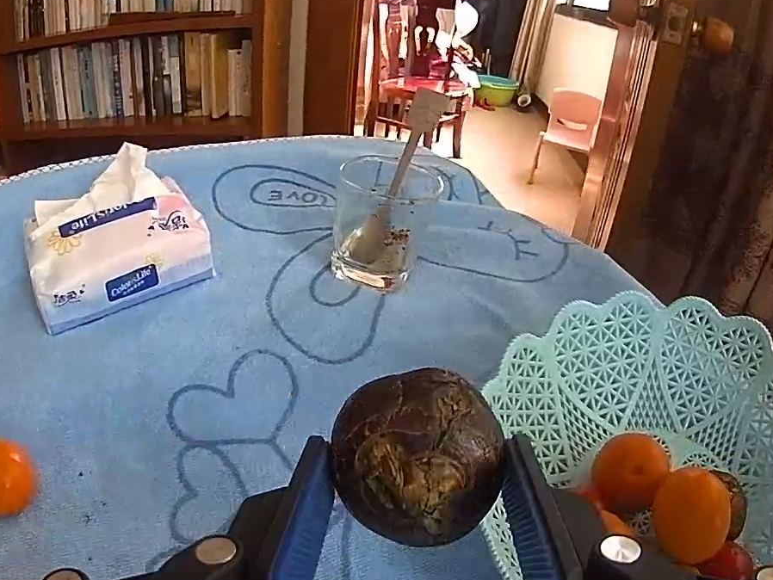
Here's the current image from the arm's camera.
If the robot shifts sideways to the camera's left, does it go toward or away from the tissue pack?
Answer: Toward.
Which of the tissue pack or the dark brown round fruit at pixel (x=415, y=439) would leave more free room in a box after being packed?
Answer: The dark brown round fruit.
If the left arm grips the dark brown round fruit at pixel (x=415, y=439) across its width and the right arm grips the tissue pack the same way, which arm's gripper is open wider, right arm or left arm?
Answer: Right arm.
Which side of the tissue pack is the dark brown round fruit at pixel (x=415, y=439) not on, left or right?
Answer: Left.
Compared with the tissue pack, does the dark brown round fruit at pixel (x=415, y=439) need the focus ring turned more toward infinity?
Answer: No.
If depth keying removed only the more distant of the tissue pack and the dark brown round fruit at pixel (x=415, y=439), would the dark brown round fruit at pixel (x=415, y=439) disappear from the picture?
Answer: No.
